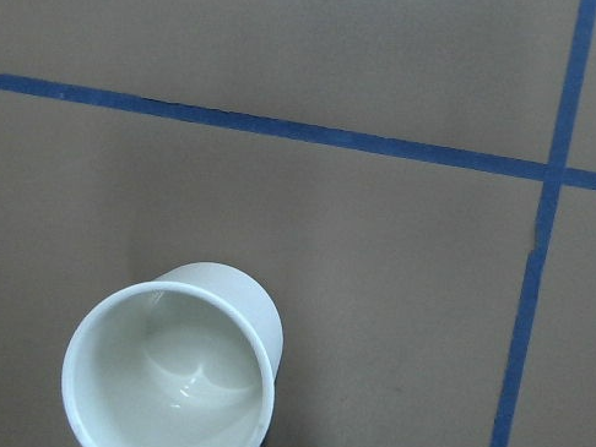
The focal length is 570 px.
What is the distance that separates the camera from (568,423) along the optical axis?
0.328m

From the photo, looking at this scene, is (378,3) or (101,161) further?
(101,161)

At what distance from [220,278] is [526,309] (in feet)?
0.572

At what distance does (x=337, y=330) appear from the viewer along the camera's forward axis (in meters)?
0.334

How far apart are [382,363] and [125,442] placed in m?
0.146

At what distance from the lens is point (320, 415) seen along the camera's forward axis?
340 mm

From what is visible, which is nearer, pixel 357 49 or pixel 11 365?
pixel 357 49

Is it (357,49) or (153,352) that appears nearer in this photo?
(357,49)

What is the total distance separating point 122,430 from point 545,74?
0.290 metres

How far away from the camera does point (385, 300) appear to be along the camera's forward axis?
33.0cm

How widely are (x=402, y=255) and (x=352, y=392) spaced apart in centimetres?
8.7

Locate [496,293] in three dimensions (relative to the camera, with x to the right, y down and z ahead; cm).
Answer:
(11.3, 4.0, 32.5)

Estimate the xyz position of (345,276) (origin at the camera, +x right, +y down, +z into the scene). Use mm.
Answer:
(27, 31, 331)

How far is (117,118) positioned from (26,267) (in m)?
0.107

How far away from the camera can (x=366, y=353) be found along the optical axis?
334 millimetres

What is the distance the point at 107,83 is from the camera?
1.086 ft

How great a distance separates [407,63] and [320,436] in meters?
0.224

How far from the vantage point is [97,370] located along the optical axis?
0.927ft

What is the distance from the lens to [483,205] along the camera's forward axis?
0.321 m

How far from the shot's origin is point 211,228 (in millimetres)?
334

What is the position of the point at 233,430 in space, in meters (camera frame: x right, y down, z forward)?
(-0.032, 0.105, 0.289)
